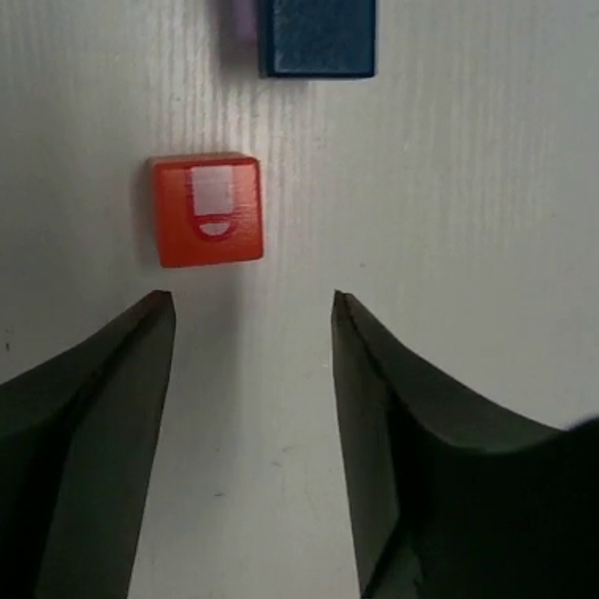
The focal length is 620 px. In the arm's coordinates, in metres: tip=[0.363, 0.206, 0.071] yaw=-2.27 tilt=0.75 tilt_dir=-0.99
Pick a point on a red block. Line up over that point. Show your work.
Red block: pixel (208, 205)
Where the gripper would land: (212, 258)
Gap right in the image ≈ -0.006 m
Gap up in the image ≈ 0.021 m
Image right, in the arm's axes = (cos(yaw), sin(yaw)) = (cos(-2.27), sin(-2.27)) = (-0.644, -0.765)
Image up, in the arm's axes = (-sin(yaw), cos(yaw)) = (0.765, -0.644)
Move = gap right × image right + gap up × image up = -0.006 × (-0.644, -0.765) + 0.021 × (0.765, -0.644) = (0.020, -0.009) m
New position = tip + move = (0.363, 0.206) + (0.020, -0.009) = (0.383, 0.197) m
Distance to move = √(0.020² + (-0.009)²) = 0.022 m
Lined up before the move (within 0.02 m)? 0.022 ≥ 0.02, so no
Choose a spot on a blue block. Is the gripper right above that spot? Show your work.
Blue block: pixel (317, 3)
Where the gripper would land: (212, 258)
Gap right in the image ≈ 0.019 m
Gap up in the image ≈ 0.074 m
Image right, in the arm's axes = (cos(yaw), sin(yaw)) = (cos(-2.27), sin(-2.27)) = (-0.644, -0.765)
Image up, in the arm's axes = (-sin(yaw), cos(yaw)) = (0.765, -0.644)
Move = gap right × image right + gap up × image up = 0.019 × (-0.644, -0.765) + 0.074 × (0.765, -0.644) = (0.044, -0.062) m
New position = tip + move = (0.363, 0.206) + (0.044, -0.062) = (0.407, 0.144) m
Distance to move = √(0.044² + (-0.062)²) = 0.076 m
Lined up (within 0.02 m)? 0.076 ≥ 0.02, so no
